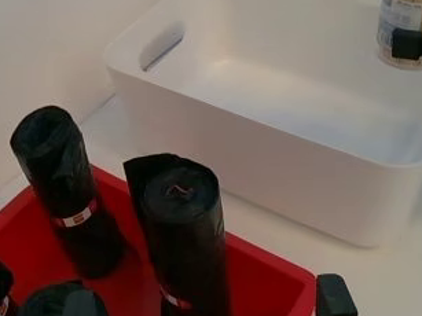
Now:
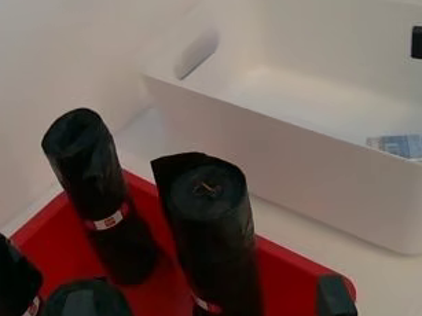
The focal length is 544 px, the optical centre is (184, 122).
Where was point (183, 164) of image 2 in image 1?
[155, 165]
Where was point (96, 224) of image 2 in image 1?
[65, 221]
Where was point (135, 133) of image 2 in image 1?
[99, 122]
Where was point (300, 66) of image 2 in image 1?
[263, 60]
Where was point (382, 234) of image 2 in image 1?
[342, 228]
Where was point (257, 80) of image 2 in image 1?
[221, 72]
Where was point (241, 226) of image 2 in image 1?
[213, 227]
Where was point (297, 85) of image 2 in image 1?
[260, 79]
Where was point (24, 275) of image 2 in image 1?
out of view
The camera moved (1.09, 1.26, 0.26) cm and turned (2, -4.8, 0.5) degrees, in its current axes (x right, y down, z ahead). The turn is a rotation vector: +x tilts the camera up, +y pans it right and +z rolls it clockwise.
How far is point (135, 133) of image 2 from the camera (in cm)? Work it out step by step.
Match in image 1: (99, 122)
Lens distortion: small
Corrected for the turn = (99, 122) rotated by (-2, 4.8, -0.5) degrees = (145, 141)
Disparity in x = 145 - 135 = 10 px
Pixels from centre = 145 - 184 = -39 px
Depth = (focal length * move right - pixels from centre * move ahead) / disparity = (544 * 1.09 - (-39) * 0.26) / 10 = (592.96 - (-10.14)) / 10 = 603.1 / 10 = 60.3 cm
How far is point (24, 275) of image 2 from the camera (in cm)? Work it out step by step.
Match in image 1: out of view, so can't triangulate
Depth by eye: about 32.7 cm
